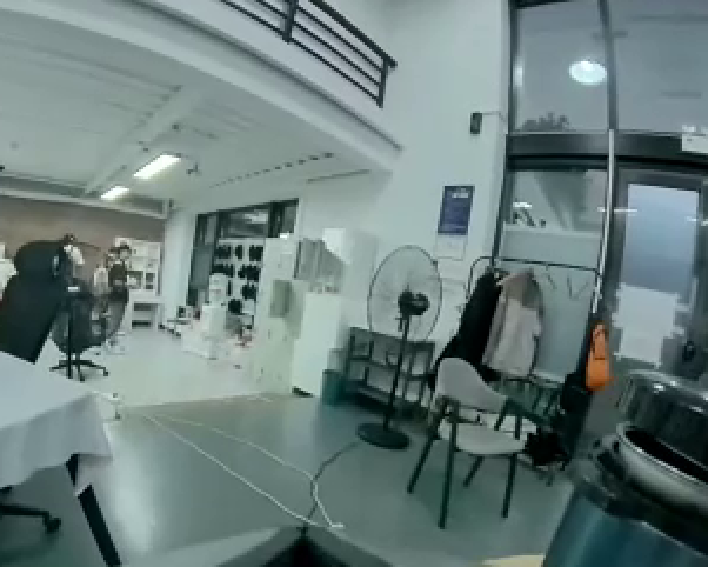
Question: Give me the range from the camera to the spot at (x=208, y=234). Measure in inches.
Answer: About 206.2 inches.

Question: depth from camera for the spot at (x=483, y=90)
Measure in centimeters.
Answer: About 317.1 centimeters.

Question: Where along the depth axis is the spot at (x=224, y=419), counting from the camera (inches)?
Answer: About 91.5 inches.

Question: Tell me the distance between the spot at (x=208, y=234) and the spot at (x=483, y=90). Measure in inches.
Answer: About 161.5 inches.

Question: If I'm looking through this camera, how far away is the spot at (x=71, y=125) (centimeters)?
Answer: About 315.9 centimeters.

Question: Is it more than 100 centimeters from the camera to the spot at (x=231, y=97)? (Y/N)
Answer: Y.

